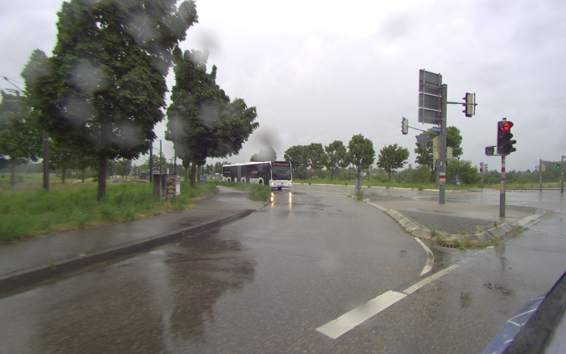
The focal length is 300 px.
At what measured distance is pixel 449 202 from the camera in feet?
50.8

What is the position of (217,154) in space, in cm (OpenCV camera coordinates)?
(-429, -146, 1952)

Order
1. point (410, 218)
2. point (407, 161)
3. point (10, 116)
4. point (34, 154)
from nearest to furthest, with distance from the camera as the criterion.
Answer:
1. point (410, 218)
2. point (10, 116)
3. point (34, 154)
4. point (407, 161)

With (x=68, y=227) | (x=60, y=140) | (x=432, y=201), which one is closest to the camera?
(x=68, y=227)

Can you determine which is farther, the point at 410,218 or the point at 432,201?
the point at 432,201

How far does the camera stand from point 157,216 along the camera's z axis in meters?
9.14

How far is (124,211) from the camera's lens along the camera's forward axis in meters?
8.74

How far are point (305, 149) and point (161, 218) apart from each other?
7063cm

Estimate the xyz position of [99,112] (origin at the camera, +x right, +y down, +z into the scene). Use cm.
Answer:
(-627, -210, 1003)

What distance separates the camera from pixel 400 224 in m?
9.10

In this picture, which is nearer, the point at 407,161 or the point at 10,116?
the point at 10,116

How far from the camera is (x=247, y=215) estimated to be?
11.1 m

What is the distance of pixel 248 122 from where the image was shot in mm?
21193

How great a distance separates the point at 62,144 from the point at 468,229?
40.6ft

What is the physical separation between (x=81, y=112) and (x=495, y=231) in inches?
476

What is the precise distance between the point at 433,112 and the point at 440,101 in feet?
2.40

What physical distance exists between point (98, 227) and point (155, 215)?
1.93 metres

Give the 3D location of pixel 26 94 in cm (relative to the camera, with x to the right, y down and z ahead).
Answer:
(-895, -279, 1022)

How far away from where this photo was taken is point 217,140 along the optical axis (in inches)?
778

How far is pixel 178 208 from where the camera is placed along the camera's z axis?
10.8 meters

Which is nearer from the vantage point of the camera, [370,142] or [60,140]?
[60,140]

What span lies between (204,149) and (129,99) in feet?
41.7

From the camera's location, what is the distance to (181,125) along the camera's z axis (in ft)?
63.7
